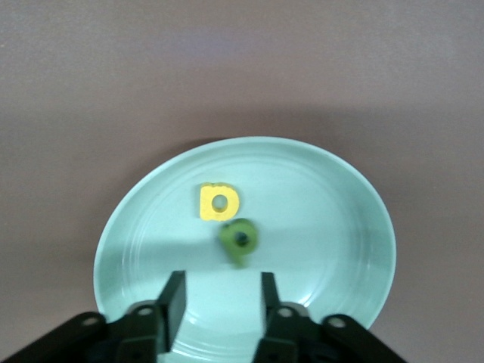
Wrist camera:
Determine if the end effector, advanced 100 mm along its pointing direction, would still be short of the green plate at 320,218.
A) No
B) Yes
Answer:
A) No
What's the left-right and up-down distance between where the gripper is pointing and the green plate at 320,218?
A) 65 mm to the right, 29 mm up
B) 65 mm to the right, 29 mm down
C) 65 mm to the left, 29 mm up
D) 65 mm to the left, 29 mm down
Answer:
A) 65 mm to the right, 29 mm up
